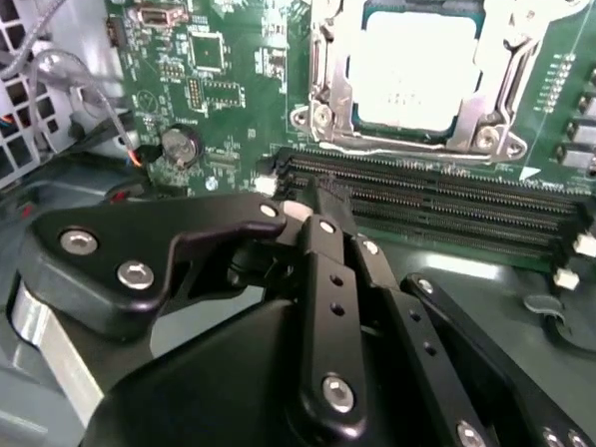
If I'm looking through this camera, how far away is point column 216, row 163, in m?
0.218 meters

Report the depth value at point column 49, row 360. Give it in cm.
7.2 centimeters

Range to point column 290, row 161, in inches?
7.8 inches

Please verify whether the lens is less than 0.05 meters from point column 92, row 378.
nope

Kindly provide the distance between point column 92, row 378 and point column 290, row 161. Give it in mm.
148 millimeters

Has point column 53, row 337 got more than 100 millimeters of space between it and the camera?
nope

